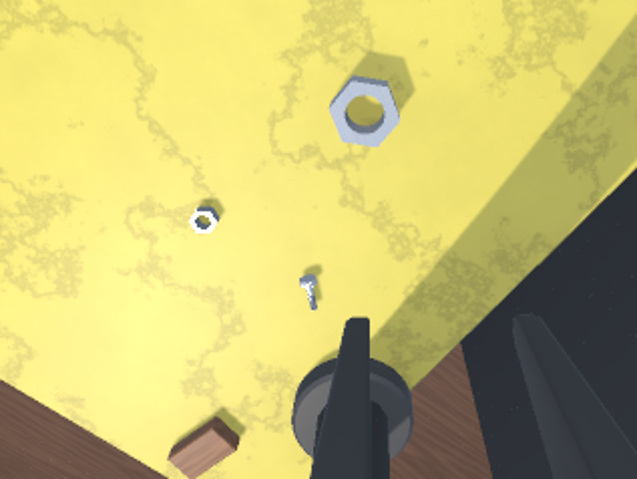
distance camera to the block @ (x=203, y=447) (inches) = 19
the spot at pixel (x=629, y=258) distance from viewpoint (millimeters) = 846
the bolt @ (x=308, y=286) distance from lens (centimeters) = 41
